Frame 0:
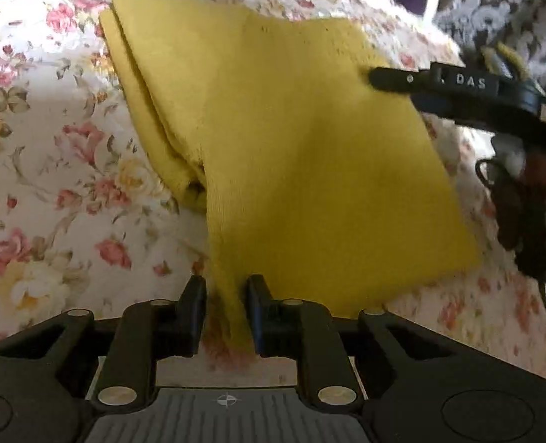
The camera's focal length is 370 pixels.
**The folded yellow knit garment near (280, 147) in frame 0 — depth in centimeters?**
18.9 centimetres

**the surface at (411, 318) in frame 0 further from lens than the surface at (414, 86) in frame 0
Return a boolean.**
False

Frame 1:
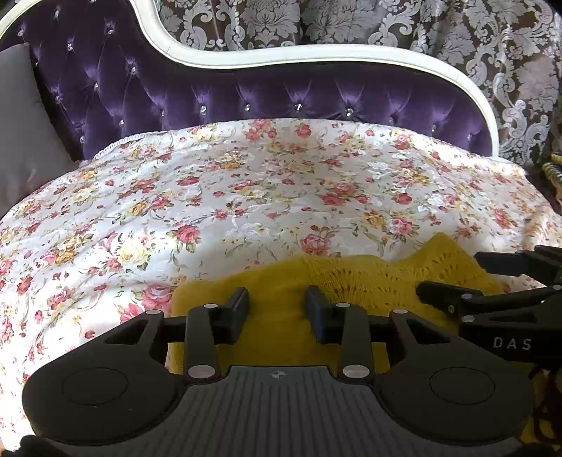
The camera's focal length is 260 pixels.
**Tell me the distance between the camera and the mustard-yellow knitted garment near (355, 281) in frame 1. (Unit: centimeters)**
15.6 centimetres

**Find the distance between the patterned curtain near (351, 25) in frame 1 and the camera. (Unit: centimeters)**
37.2 centimetres

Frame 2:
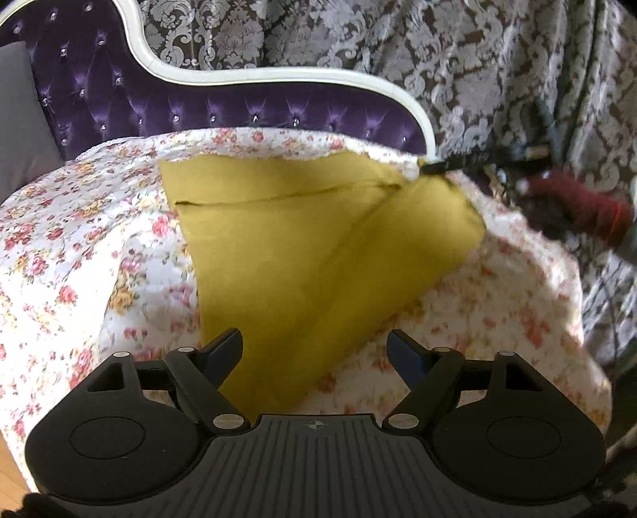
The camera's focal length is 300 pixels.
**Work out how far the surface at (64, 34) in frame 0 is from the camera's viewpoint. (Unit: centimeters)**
18.6 centimetres

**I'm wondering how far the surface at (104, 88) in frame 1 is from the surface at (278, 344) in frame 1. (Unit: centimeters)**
59.0 centimetres

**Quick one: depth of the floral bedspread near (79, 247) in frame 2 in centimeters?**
25.9 centimetres

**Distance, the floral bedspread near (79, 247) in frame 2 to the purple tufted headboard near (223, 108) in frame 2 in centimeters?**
48.0 centimetres

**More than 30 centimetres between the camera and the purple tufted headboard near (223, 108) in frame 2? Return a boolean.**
True

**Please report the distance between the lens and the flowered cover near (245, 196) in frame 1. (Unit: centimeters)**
26.3 centimetres

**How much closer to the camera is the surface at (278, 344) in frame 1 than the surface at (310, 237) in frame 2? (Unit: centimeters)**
19.9 centimetres

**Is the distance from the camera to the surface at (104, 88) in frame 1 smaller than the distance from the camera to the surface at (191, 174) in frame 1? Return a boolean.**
False

